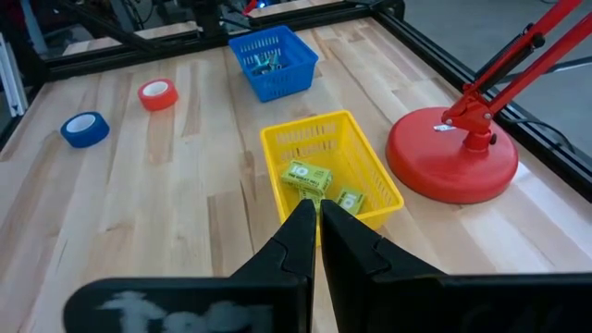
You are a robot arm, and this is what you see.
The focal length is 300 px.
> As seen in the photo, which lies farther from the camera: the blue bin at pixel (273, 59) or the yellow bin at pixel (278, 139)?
The blue bin.
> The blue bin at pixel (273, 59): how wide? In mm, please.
116 millimetres.
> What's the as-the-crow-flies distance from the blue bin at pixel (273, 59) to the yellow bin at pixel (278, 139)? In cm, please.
25.7 centimetres.
